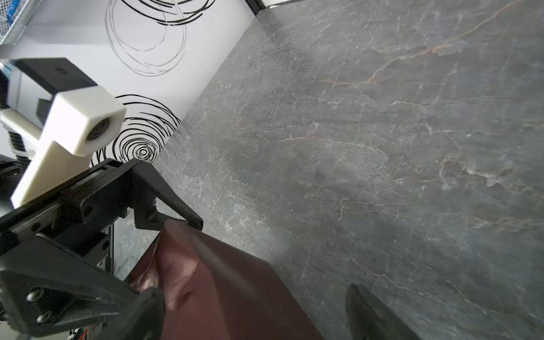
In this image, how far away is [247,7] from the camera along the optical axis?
662 millimetres

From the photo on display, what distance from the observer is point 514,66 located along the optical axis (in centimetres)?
20.2

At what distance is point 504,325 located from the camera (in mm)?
143

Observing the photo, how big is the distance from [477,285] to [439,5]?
28.4cm

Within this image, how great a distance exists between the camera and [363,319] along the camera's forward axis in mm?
87

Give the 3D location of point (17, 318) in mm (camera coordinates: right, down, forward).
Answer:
(-148, 81, 116)

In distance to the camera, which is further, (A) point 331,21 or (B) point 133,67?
(B) point 133,67

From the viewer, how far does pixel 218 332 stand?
0.11m

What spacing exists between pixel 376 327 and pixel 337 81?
296 millimetres

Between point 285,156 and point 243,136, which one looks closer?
point 285,156

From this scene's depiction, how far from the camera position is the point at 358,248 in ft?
0.68

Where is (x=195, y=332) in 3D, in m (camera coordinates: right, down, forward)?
(-0.039, 0.077, 0.108)

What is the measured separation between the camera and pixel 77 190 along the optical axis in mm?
149

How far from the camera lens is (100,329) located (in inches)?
14.78

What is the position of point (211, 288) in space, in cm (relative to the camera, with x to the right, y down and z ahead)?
(-3.5, 6.4, 12.4)

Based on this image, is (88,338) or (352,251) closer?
(352,251)

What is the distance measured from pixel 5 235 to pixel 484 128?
0.34 meters

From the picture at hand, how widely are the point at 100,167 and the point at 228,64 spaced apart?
49.6cm

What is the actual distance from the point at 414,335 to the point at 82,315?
6.97 inches

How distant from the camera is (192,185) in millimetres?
427

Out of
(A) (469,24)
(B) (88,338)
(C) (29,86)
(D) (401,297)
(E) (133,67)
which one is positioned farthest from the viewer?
(E) (133,67)

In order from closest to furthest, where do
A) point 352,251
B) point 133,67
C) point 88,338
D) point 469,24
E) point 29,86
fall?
point 29,86 → point 352,251 → point 469,24 → point 88,338 → point 133,67

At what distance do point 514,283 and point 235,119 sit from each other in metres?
0.40
